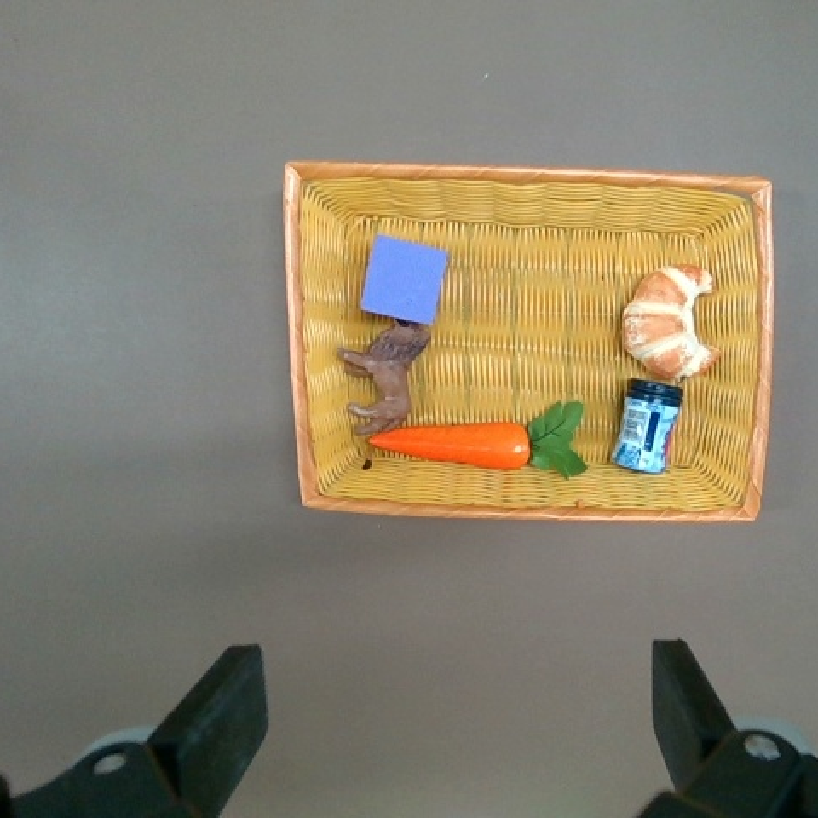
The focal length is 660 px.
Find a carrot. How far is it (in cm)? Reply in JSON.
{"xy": [503, 443], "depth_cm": 58.4}
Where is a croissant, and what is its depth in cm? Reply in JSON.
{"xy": [658, 319], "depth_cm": 55.7}
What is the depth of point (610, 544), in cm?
63.0
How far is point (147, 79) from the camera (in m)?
0.572
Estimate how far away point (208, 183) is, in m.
0.583
